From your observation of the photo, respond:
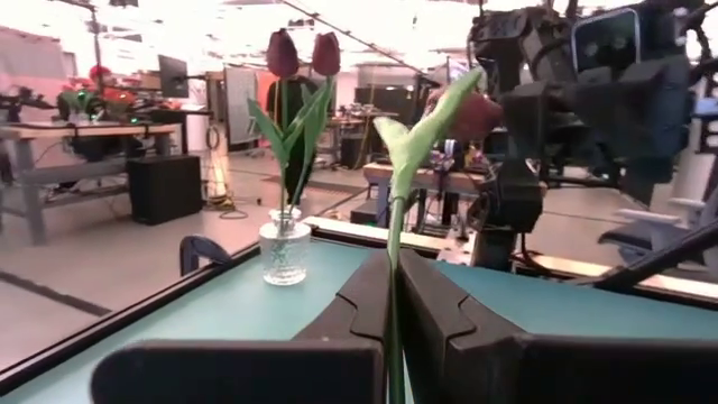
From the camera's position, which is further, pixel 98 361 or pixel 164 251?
pixel 164 251

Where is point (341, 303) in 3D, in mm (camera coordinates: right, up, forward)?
(-4, -19, 70)

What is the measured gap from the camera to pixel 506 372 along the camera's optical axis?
4.2 centimetres

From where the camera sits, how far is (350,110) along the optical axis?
4.701 metres

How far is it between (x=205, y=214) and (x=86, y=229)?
39.30 inches

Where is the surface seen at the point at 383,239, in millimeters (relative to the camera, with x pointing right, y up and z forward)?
(40, -63, 664)

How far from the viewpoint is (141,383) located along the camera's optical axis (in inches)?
1.40

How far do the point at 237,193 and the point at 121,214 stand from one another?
126.5 centimetres

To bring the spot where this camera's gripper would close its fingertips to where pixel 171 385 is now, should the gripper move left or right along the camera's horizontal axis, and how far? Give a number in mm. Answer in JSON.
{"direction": "left", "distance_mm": 29}

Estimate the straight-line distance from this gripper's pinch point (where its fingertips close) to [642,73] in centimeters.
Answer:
21.4

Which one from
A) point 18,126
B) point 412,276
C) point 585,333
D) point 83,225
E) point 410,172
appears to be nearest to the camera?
point 412,276

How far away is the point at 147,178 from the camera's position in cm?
330.8

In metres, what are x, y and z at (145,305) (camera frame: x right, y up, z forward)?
(-0.251, -0.117, 0.418)

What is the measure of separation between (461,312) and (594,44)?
11.80 inches

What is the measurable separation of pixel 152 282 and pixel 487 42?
2.487m

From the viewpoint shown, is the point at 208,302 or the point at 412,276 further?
the point at 208,302

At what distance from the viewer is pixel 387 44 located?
4.408m

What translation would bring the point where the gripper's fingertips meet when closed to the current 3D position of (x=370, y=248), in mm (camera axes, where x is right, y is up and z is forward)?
(7, -58, 537)

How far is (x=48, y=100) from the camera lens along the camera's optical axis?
118.80 inches

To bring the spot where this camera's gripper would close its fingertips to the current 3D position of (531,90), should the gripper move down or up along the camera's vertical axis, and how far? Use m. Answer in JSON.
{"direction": "up", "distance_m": 0.103}

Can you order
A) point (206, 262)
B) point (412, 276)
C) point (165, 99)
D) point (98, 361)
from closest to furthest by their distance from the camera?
point (412, 276) → point (98, 361) → point (206, 262) → point (165, 99)

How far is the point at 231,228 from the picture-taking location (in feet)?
11.160

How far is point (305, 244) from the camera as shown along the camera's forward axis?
0.517 m

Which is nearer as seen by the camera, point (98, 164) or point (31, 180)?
point (31, 180)

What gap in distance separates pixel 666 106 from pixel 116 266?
3021 mm

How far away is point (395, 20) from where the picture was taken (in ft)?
14.121

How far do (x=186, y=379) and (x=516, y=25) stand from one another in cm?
54.3
